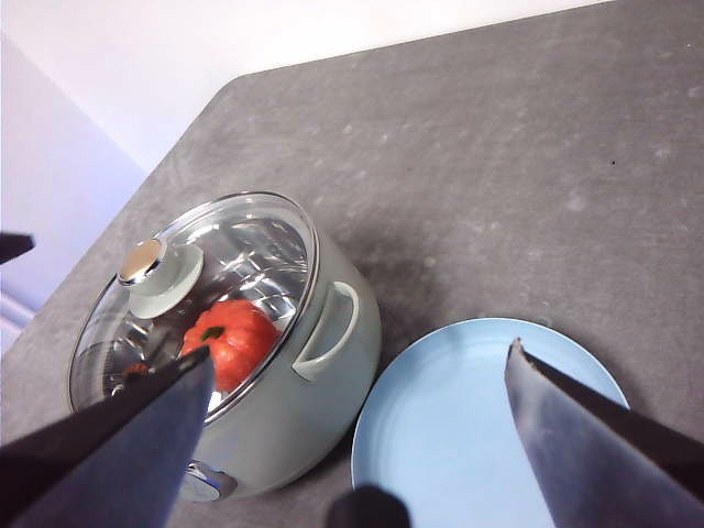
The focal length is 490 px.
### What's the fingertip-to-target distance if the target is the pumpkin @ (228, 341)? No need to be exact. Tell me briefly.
approx 0.30m

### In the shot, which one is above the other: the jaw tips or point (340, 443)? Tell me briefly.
The jaw tips appear above point (340, 443) in the shot.

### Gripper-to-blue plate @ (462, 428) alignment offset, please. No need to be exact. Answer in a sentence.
It needs 0.08m right and 0.19m down.

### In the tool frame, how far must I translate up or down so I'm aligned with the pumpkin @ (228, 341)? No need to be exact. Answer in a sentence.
It's 0.14m down in the gripper's frame.

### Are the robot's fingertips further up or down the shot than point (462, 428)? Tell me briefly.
The robot's fingertips are further up in the shot.

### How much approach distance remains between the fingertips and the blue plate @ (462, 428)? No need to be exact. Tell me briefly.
Around 0.20m to go.

